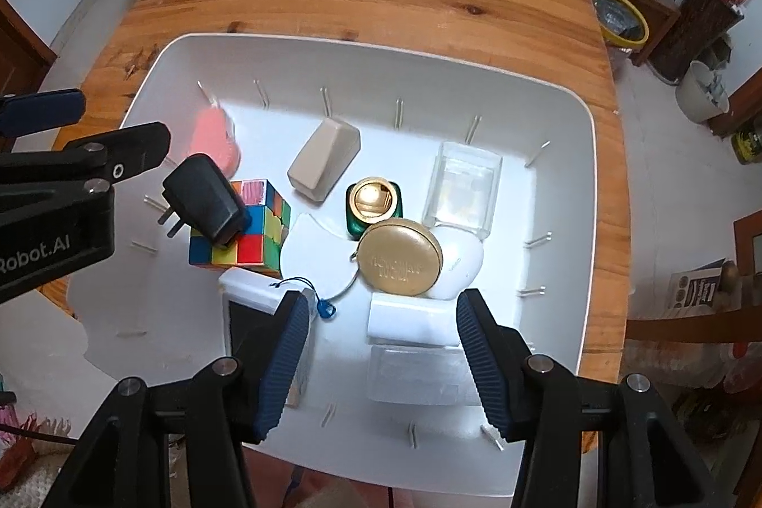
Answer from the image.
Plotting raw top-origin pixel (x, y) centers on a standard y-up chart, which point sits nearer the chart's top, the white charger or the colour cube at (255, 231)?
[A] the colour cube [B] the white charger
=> B
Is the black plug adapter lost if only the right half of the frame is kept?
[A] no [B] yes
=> B
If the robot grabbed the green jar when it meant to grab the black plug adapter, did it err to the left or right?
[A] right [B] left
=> A
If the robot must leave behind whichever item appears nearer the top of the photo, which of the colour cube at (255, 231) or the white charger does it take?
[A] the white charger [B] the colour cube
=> A
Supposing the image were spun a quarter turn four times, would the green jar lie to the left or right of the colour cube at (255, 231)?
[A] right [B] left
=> A
